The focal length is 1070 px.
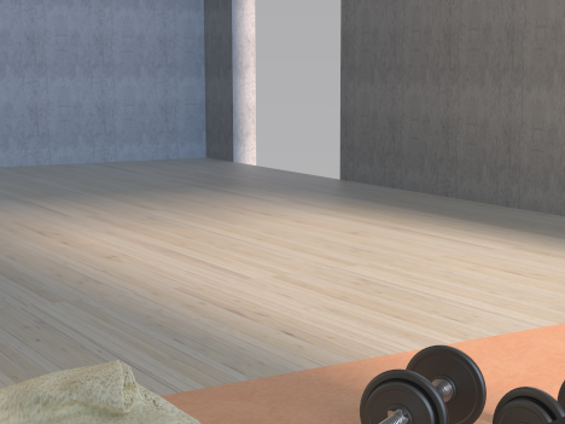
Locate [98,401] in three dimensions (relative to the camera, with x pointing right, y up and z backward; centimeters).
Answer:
(-29, -30, -173)

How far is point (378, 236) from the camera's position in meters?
4.57

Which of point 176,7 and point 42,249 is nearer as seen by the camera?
point 42,249

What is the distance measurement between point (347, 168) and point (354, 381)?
14.3 ft

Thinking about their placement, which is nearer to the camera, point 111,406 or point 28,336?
point 111,406

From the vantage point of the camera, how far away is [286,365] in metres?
2.61

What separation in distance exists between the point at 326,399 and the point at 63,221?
115 inches

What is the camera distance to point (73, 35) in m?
7.80

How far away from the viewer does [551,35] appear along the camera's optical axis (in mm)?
5151

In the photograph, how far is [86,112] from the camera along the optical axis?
7.92 metres

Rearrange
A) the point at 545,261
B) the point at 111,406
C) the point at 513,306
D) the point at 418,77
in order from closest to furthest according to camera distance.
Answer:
the point at 111,406
the point at 513,306
the point at 545,261
the point at 418,77

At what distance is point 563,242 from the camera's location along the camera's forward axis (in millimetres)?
4396

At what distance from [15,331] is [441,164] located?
3.44m

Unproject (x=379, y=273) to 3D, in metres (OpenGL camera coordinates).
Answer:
(0.34, -0.22, -3.75)

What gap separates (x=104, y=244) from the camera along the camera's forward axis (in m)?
4.38

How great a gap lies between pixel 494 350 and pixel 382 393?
87cm

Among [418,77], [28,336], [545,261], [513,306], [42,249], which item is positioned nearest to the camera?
[28,336]

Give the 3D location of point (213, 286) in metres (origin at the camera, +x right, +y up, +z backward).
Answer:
(-0.23, -0.25, -3.54)

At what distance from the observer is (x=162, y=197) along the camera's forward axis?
5.91 metres

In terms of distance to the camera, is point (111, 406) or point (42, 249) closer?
point (111, 406)

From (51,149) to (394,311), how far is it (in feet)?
16.7

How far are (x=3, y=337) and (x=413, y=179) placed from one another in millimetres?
3642

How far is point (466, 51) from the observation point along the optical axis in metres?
5.70
